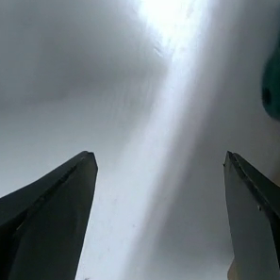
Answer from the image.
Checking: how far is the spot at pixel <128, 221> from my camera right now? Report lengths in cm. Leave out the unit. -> 23
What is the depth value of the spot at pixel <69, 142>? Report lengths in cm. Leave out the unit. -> 19
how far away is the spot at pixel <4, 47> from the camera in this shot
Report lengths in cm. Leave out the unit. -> 16
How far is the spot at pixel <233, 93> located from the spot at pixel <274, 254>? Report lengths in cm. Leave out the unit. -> 13
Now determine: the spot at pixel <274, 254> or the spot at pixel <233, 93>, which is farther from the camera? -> spot at pixel <233, 93>
